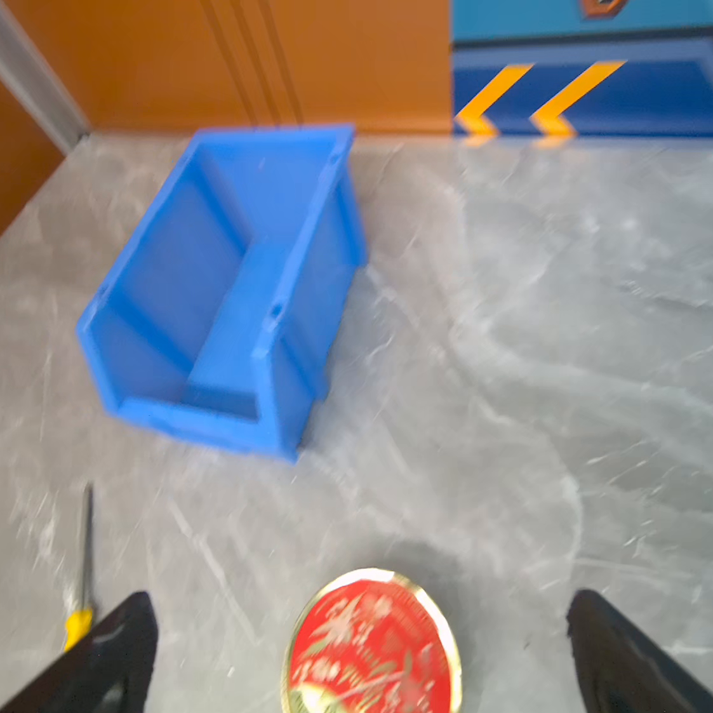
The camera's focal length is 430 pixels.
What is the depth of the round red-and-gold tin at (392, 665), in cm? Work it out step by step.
Real span ≈ 9.8 cm
Edges: (284, 665), (459, 665)
Span in pixels = 459 − 284 = 175 px
Distance = focal length × real span / span in pixels = 430 × 9.8 / 175 = 24.1 cm
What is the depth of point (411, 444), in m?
0.33
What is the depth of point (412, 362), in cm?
36.3
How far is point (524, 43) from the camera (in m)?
0.42
